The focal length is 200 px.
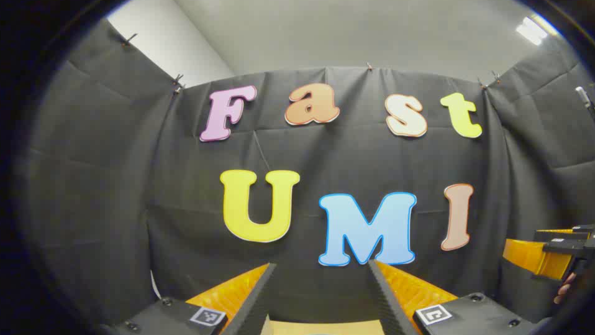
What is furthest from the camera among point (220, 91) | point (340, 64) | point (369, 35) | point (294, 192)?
point (340, 64)

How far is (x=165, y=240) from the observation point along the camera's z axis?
77.0cm

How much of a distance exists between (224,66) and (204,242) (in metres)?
2.814

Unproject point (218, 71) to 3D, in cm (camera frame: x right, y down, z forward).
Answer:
(-114.8, -154.4, 237.4)

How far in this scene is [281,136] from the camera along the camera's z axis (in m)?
0.872

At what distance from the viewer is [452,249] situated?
533mm

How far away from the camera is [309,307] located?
0.627 metres

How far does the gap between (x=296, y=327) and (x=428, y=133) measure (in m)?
1.142

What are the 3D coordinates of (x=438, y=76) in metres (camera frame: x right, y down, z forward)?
(0.766, -0.601, 0.795)

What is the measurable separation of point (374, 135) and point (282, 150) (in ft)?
1.276

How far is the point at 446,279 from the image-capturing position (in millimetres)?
491

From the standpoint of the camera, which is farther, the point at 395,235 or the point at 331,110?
the point at 331,110

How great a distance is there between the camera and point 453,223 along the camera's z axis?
1.874 feet

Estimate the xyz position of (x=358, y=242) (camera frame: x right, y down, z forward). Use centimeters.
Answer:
(21.8, 30.8, 64.9)

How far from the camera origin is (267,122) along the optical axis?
3.009 feet

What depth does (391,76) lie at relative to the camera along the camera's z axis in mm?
851

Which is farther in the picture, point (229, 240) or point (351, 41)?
point (351, 41)

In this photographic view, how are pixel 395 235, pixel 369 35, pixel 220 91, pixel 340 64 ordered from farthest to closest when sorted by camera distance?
pixel 340 64 > pixel 369 35 > pixel 220 91 > pixel 395 235

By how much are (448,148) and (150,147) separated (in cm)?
151.9

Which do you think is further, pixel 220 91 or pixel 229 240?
pixel 220 91

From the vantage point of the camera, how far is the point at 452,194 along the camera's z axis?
60.4 cm

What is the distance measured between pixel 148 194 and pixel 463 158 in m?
1.567

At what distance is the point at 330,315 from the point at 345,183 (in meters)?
0.651
